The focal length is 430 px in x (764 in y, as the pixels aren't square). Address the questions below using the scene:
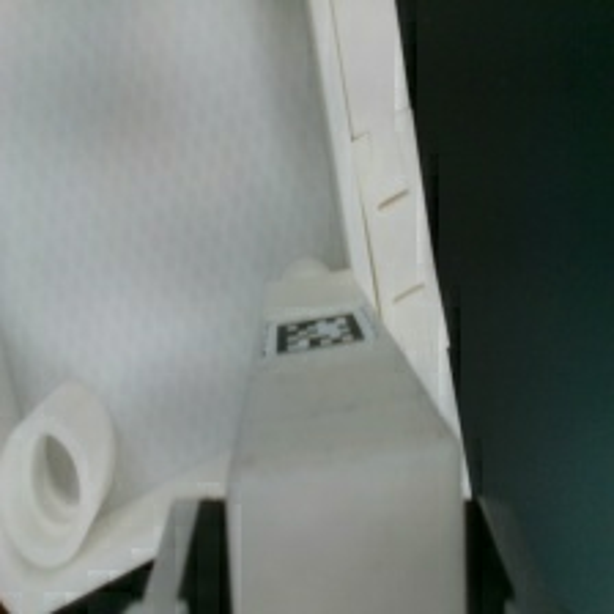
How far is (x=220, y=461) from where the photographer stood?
0.589 feet

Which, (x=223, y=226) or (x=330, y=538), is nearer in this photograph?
(x=330, y=538)

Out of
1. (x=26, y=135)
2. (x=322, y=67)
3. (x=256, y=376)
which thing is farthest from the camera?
(x=26, y=135)

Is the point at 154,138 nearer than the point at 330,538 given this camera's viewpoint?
No

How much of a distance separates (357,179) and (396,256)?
21 mm

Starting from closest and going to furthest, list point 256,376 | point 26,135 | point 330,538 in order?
1. point 330,538
2. point 256,376
3. point 26,135

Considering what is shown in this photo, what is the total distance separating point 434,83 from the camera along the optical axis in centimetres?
17.5

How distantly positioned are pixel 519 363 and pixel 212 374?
0.13 metres

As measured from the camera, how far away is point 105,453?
170 mm

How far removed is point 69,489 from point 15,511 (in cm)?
2.4

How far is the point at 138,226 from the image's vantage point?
6.88 inches

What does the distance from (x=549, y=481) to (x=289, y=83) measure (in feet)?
0.49

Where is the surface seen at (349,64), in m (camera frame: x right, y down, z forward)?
(0.013, -0.045, 0.147)

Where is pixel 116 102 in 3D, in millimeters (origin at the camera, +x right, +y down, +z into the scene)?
(-76, -44, 170)

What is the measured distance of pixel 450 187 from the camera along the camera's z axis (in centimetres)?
17.9

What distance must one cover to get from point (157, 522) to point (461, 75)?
15.4 centimetres

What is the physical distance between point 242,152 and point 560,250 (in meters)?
0.14

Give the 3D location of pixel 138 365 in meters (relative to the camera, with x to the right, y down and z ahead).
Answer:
(-0.072, 0.015, 0.180)

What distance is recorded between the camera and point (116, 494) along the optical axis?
0.18m

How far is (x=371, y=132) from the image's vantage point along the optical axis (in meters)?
0.15

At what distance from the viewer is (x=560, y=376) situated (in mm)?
190

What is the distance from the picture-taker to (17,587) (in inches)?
6.37

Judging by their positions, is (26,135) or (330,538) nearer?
(330,538)
